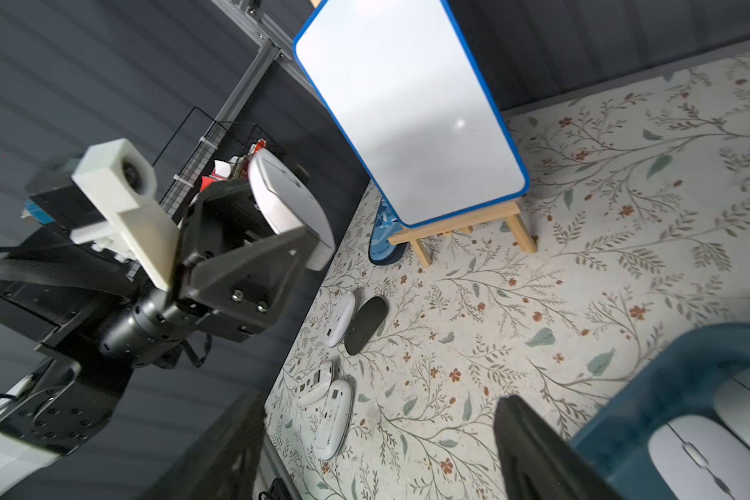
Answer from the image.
### The white mouse near (719,481): lateral and vertical shift needed to align the TCP? Answer in mm.
right by 232 and down by 151

### Would a 100 mm advance of the TCP along its approach vector fall short of the white mouse near (719,481)?
no

